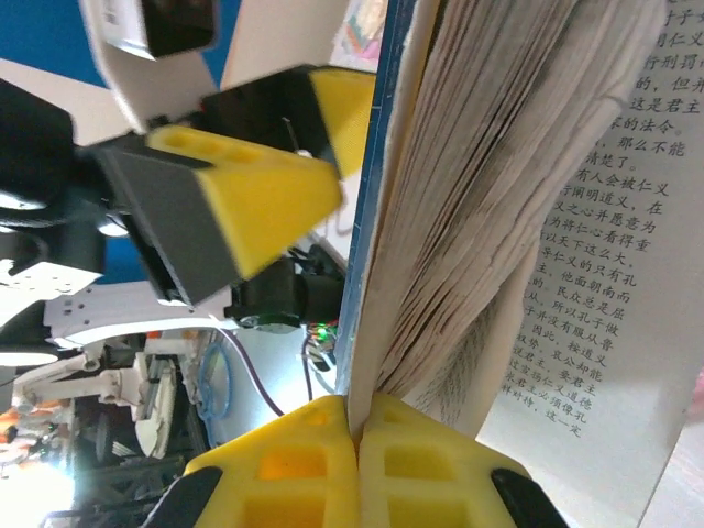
Relative to the camera, the surface at column 204, row 151 sits at a depth of 13.5 cm.
Between the surface at column 132, row 45 and the surface at column 387, row 405, the nearer to the camera turns out to be the surface at column 387, row 405.
The distance of the surface at column 132, row 45 from the surface at column 387, row 405 is about 16.6 cm.
The camera sees the surface at column 312, row 409 at a depth of 8.3 cm.
The surface at column 163, row 310 lies at a distance from the surface at column 312, row 409 of about 41.3 cm.
The distance from the camera to the surface at column 74, row 134 is 20.9 cm.
